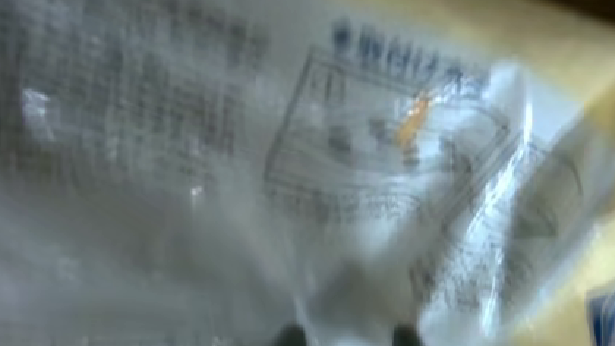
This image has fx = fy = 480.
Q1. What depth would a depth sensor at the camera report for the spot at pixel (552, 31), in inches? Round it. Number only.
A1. 3

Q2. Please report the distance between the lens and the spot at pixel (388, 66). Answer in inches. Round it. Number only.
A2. 3

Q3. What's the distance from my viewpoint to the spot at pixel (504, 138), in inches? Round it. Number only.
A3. 4

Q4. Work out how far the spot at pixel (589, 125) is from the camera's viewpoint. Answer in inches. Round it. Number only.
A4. 3

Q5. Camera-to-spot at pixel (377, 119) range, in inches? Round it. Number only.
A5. 4

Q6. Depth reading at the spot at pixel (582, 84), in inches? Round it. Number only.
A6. 3

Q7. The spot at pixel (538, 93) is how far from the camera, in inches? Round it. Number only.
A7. 3

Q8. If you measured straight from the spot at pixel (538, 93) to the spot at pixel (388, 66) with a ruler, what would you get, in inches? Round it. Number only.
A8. 1

